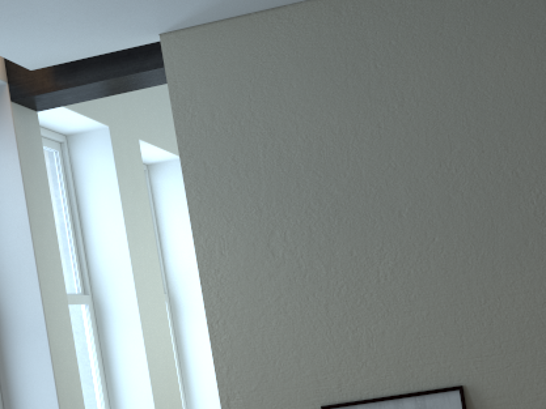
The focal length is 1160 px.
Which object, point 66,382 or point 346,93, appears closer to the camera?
point 346,93

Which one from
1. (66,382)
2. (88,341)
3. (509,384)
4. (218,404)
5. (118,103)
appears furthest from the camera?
(218,404)

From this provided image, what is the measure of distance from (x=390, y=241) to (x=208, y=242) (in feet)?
3.02

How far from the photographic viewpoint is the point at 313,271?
19.0 ft

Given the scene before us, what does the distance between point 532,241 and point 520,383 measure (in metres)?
0.69

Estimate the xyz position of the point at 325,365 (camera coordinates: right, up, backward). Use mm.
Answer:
(261, -802, -5755)

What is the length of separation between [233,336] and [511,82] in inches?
72.3

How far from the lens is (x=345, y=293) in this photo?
18.9 feet

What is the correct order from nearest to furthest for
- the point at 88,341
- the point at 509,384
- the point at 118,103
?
1. the point at 509,384
2. the point at 88,341
3. the point at 118,103

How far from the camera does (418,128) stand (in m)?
5.76

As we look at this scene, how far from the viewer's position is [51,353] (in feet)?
20.8

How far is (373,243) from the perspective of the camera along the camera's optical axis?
575 cm

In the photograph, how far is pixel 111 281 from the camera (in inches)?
320

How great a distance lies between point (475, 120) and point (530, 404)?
139cm

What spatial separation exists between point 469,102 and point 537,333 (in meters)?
1.16

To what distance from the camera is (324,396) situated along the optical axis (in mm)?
5743

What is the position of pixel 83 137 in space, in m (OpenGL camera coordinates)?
(-1.35, 0.47, -8.24)

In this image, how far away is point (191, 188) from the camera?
5.94 m

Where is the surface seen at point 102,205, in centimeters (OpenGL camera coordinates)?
(-120, -1, -818)

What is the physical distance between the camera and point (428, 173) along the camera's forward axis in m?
5.73

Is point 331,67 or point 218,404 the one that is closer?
point 331,67

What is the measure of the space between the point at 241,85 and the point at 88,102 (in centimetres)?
220
